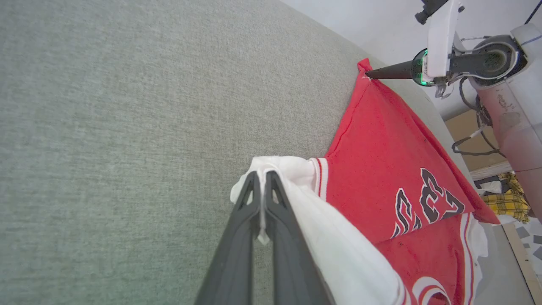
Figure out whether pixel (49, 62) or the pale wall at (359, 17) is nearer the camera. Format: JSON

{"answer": "pixel (49, 62)"}

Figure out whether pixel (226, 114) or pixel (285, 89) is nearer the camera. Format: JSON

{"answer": "pixel (226, 114)"}

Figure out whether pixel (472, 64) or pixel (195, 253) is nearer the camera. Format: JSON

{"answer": "pixel (195, 253)"}

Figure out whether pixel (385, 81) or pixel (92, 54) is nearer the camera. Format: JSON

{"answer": "pixel (92, 54)"}

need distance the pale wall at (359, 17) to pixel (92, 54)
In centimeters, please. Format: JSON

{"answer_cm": 57.6}

